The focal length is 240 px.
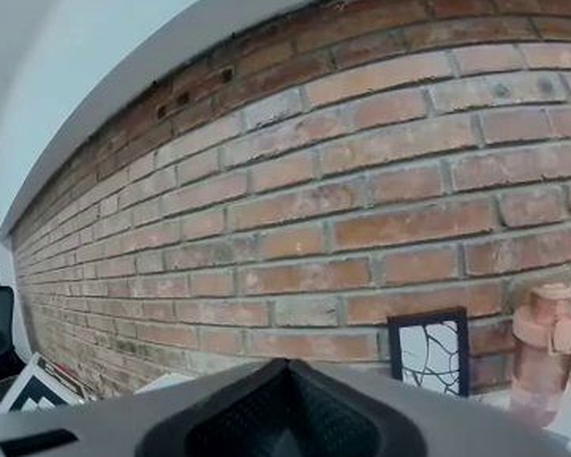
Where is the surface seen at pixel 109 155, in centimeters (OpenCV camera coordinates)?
(-51.3, -22.0, 60.1)

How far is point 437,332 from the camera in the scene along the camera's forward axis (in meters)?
0.274

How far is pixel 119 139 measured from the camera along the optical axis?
0.582 meters

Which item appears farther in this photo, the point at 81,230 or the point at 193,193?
the point at 81,230

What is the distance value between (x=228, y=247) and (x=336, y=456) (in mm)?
387

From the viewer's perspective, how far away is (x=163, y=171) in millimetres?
499

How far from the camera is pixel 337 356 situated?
0.346 meters

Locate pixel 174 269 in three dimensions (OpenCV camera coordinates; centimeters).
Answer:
(-24.0, 8.7, 48.4)

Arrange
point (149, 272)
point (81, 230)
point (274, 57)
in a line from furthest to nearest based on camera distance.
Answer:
point (81, 230), point (149, 272), point (274, 57)

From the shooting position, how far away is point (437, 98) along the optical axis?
0.962 ft

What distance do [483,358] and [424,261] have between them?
17.5 cm

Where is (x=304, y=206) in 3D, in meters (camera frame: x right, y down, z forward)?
(0.030, -0.035, 0.372)

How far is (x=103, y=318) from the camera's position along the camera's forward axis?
0.627 metres

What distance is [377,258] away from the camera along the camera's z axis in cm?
32.9

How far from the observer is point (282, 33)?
0.387 meters

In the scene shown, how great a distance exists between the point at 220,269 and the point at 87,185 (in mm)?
620

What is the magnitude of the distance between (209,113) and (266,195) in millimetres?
220

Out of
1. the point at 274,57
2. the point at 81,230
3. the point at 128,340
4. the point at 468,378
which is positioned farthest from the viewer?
the point at 81,230

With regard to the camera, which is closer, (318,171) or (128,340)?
(318,171)

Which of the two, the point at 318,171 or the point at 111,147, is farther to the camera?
the point at 111,147

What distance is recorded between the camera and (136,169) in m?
0.543

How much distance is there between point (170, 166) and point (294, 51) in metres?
0.343

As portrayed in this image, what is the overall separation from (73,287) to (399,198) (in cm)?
109.1
